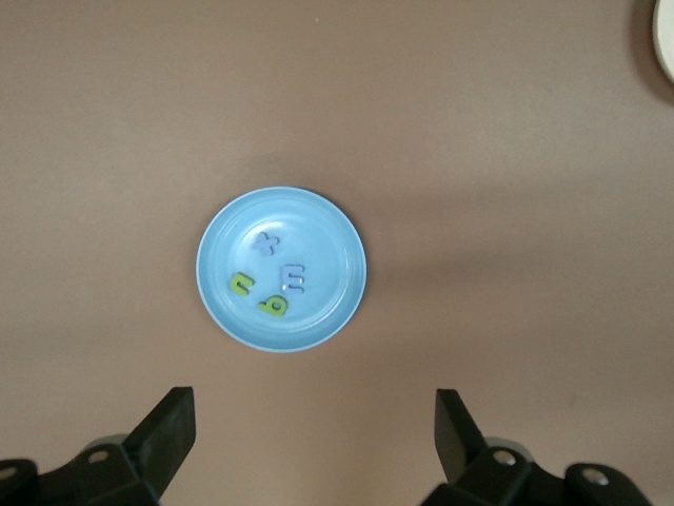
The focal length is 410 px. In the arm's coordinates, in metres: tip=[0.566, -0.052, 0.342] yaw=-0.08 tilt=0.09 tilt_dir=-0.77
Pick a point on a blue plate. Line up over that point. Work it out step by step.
Blue plate: at (325, 306)
Spot straight below the gripper: (313, 268)
Error right in the picture ≈ 0.014 m
Error up in the picture ≈ -0.048 m
Picture right, in the arm's axes = (cos(yaw), sin(yaw)) = (cos(-0.08), sin(-0.08)) = (0.997, -0.080)
Picture up, in the arm's axes = (-sin(yaw), cos(yaw)) = (0.080, 0.997)
Move = error right · picture right + error up · picture up = 0.014 · (0.997, -0.080) + (-0.048) · (0.080, 0.997) = (0.010, -0.049) m
Target = tip + move = (0.566, -0.052) + (0.010, -0.049) = (0.576, -0.101) m
Distance to move = √(0.010² + (-0.049)²) = 0.050 m
Lined up to begin with (within 0.02 m)? 0.050 ≥ 0.02, so no
